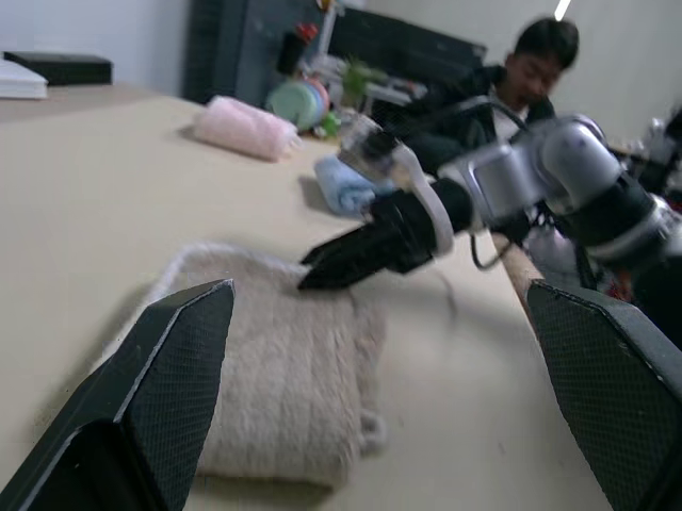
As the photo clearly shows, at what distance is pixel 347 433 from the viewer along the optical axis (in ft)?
0.587

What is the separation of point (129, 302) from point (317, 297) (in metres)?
0.116

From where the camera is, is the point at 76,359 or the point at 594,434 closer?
the point at 594,434

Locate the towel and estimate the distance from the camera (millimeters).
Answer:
[278, 363], 205 millimeters

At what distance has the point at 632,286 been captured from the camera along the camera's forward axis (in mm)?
319

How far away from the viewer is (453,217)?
30.4cm

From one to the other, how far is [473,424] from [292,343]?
0.391 feet

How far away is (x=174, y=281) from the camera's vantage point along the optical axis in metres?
0.239

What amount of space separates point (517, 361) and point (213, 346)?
0.290 m

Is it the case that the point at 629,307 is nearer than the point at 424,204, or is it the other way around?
the point at 629,307

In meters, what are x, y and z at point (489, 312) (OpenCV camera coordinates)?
(0.132, 0.050, 0.378)

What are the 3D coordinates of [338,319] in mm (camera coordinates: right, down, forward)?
(-3, 38, 258)

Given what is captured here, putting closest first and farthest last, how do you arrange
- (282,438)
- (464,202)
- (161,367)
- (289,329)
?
(161,367) → (282,438) → (289,329) → (464,202)

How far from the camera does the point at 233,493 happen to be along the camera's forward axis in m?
0.167

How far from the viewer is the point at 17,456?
6.36 inches

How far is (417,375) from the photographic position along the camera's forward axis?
0.274m

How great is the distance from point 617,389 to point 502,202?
0.863ft

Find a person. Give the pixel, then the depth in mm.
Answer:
[533, 64], 1055 mm

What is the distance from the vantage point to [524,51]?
1.060 meters
